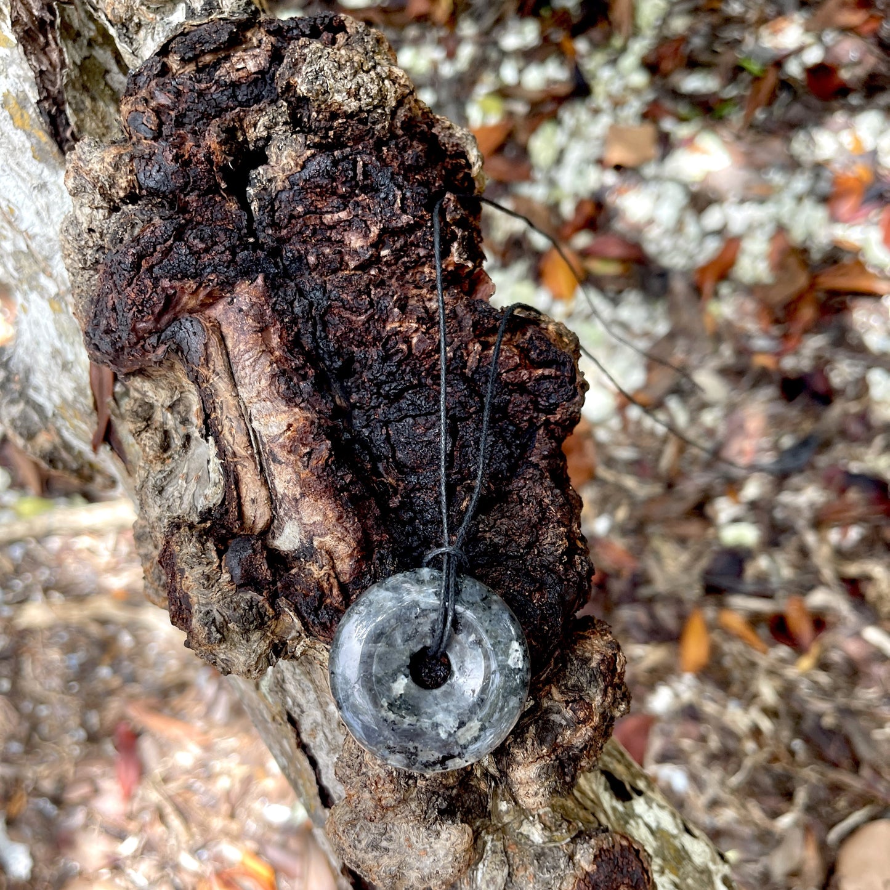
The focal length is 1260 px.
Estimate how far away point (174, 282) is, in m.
0.262
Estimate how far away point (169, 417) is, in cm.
28.9
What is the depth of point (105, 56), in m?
0.305
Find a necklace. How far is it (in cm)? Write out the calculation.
Position in the image: (435, 630)
Edges: (422, 768), (440, 198)
Size in pixels = sqrt((440 - 422)^2 + (768 - 198)^2) = 570 px
True size ≈ 11.4 cm
Depth = focal length * true size / size in pixels = 1260 * 11.4 / 570 = 25.2 cm
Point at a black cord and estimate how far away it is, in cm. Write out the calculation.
Position in the image: (459, 539)
Edges: (438, 657), (441, 198)
Size in pixels = sqrt((441 - 438)^2 + (657 - 198)^2) = 459 px
True size ≈ 9.3 cm
Depth = focal length * true size / size in pixels = 1260 * 9.3 / 459 = 25.5 cm
